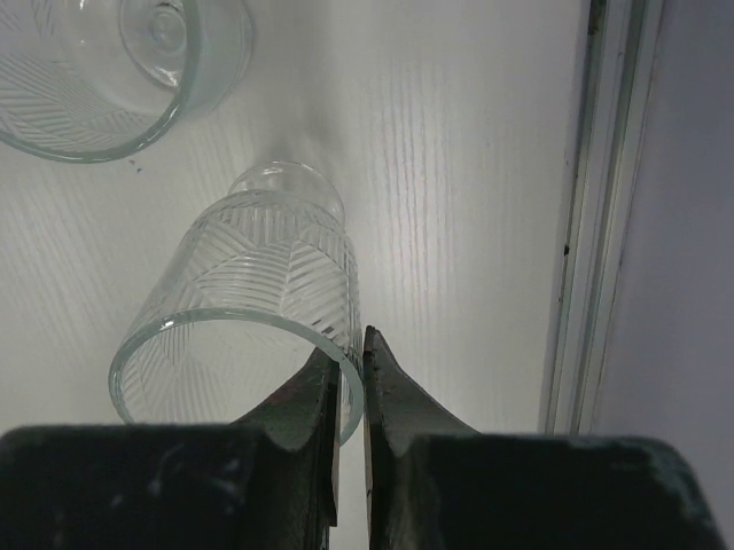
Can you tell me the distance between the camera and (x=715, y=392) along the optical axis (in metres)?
0.23

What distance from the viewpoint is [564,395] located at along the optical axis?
31.1 centimetres

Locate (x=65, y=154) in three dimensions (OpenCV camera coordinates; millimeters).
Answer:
(-77, -32, 113)

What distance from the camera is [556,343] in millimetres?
290

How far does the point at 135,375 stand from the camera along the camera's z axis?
0.410ft

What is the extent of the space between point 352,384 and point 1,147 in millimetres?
219

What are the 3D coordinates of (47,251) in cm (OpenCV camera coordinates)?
(-17.3, -1.5, 24.0)

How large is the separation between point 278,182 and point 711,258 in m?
0.22

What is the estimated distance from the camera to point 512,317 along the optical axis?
27.9cm

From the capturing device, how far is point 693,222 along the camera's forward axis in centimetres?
22.4

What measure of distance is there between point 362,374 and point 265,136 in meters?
0.15

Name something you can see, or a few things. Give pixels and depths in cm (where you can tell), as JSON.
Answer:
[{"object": "ribbed wine glass", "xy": [247, 309]}, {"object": "metal frame rail", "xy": [596, 206], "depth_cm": 25.0}]

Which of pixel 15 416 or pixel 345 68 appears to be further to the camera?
pixel 15 416

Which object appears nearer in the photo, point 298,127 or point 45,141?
point 45,141

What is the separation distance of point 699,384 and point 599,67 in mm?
173

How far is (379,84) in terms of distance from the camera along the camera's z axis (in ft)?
0.70

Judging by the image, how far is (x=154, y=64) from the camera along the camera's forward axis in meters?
0.20

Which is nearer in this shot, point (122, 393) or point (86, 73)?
point (122, 393)
